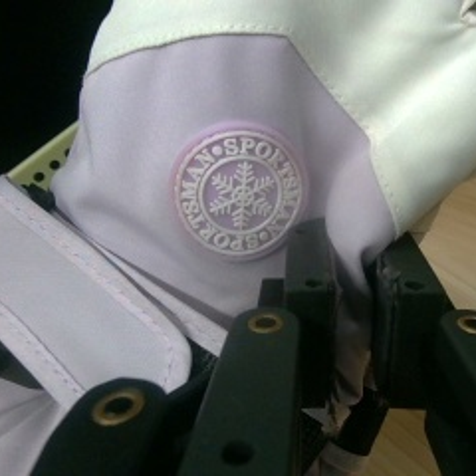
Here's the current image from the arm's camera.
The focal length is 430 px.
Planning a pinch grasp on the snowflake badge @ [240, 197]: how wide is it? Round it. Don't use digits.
Three centimetres
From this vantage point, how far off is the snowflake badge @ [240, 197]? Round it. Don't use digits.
Nine centimetres
